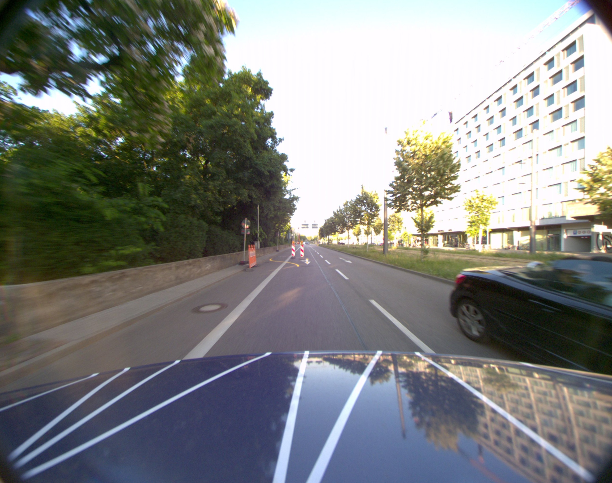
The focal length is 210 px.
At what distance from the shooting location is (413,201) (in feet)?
35.1

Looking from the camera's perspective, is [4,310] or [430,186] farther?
[430,186]

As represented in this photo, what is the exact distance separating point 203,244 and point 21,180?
764 cm

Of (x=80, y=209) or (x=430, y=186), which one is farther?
(x=430, y=186)

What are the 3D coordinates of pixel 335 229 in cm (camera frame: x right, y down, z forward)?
(557, -272, 4176)

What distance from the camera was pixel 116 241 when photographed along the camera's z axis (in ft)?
19.6

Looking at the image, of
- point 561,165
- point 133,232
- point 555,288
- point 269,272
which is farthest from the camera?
point 561,165

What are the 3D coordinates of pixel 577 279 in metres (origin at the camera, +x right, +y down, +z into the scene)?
(2.81, 0.37, 2.24)

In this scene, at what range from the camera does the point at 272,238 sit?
1276 inches

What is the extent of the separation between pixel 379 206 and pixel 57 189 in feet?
67.5

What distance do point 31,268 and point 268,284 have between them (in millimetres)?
5838

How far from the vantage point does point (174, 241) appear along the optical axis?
32.0 feet

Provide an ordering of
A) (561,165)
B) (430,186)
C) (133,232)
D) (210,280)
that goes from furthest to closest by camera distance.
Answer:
(561,165)
(430,186)
(210,280)
(133,232)

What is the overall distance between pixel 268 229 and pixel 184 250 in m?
16.7

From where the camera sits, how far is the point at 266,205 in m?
17.5

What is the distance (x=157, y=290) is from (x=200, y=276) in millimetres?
2588

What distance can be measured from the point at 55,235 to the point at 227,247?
10.1 m

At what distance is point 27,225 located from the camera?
171 inches

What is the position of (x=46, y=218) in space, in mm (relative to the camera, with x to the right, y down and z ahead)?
(-5683, -553, 4691)

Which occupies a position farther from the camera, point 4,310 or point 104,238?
point 104,238

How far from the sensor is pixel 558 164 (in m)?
32.3

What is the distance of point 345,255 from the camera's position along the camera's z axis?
78.3 ft

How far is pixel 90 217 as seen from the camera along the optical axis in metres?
5.27
